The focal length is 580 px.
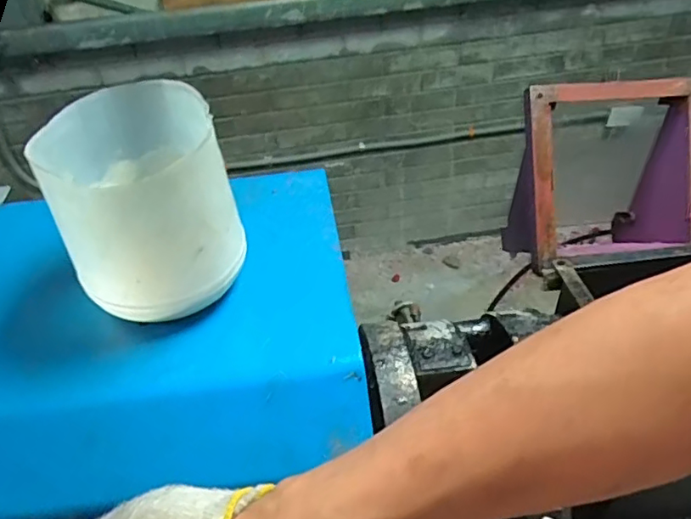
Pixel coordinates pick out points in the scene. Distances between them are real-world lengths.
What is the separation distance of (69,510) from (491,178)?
76.30 inches

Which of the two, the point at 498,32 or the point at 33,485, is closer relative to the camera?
the point at 33,485

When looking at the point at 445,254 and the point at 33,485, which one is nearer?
the point at 33,485

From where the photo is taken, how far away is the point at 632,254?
2.617 feet

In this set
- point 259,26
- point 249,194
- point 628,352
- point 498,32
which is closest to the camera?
point 628,352

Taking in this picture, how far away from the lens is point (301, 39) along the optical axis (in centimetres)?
170.4

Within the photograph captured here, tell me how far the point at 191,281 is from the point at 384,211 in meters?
1.77

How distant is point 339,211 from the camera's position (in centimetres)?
211.0

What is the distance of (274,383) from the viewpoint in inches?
17.45

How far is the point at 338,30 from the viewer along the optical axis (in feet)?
5.55

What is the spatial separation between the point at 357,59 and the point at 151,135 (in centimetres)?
142.1

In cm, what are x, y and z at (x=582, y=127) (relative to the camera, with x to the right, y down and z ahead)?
(85.4, -47.4, 208.5)

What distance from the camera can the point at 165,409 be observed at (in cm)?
43.4

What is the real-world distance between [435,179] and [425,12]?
0.63 meters

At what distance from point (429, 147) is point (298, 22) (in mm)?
660

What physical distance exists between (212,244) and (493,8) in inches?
61.32

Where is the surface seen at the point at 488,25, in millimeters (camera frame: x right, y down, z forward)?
(437, -715, 1766)

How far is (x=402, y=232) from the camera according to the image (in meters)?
2.26

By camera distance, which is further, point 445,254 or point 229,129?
point 445,254

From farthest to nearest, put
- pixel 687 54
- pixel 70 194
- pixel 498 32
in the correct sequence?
1. pixel 687 54
2. pixel 498 32
3. pixel 70 194

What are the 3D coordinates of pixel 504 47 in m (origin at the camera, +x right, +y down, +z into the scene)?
(0.506, -0.672, 1.839)

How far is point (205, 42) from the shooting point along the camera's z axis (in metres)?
1.58

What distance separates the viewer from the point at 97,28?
160.8cm
